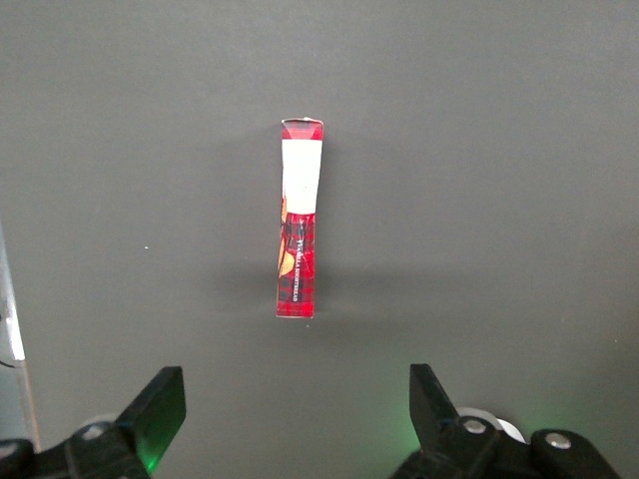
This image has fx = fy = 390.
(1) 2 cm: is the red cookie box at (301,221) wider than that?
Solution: Yes
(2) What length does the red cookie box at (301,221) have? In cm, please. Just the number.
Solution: 21.3
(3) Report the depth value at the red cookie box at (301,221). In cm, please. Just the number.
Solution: 39.9
